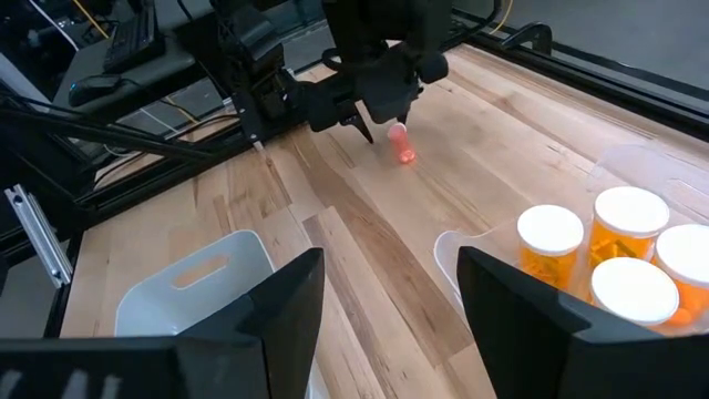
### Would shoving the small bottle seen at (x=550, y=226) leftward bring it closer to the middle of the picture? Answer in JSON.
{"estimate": "yes"}

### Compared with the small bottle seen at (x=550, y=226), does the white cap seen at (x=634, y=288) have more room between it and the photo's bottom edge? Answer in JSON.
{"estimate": "no"}

